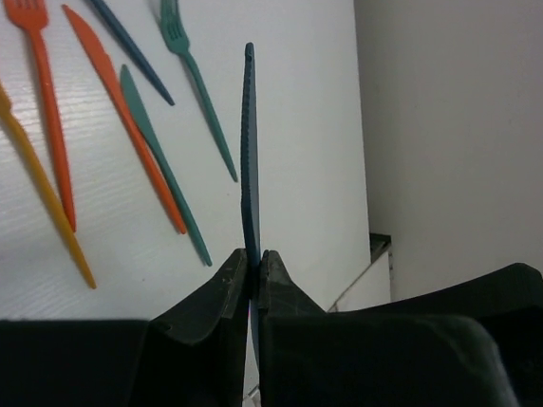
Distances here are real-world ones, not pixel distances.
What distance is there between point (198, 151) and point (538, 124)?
47.0 centimetres

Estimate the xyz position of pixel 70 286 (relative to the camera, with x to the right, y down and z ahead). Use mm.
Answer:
(-143, 59, 259)

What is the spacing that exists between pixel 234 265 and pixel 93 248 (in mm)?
189

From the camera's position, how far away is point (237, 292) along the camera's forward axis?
10.5 cm

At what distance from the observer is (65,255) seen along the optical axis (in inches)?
10.03

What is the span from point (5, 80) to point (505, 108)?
58.3cm

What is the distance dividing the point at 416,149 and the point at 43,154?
1.823ft

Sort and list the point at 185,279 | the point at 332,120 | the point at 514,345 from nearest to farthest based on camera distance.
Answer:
1. the point at 514,345
2. the point at 185,279
3. the point at 332,120

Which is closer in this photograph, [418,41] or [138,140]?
[138,140]

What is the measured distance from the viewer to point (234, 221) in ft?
1.256

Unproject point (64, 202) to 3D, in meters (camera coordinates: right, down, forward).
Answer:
(-0.142, -0.001, 0.250)

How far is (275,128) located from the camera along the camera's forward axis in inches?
16.63

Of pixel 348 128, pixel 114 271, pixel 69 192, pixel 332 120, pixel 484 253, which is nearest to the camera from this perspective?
pixel 69 192

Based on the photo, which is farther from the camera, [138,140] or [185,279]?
[185,279]

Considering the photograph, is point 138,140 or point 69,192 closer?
point 69,192

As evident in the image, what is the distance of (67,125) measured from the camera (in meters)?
0.250

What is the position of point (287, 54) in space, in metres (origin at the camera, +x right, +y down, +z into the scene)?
(0.018, -0.171, 0.430)

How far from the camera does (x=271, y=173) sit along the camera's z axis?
42.4cm

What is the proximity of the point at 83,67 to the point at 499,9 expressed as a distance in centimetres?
51.8

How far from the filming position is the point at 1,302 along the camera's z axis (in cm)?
22.7

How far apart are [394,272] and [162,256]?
0.552 meters

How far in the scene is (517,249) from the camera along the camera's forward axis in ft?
1.917

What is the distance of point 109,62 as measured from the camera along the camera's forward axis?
0.268 meters
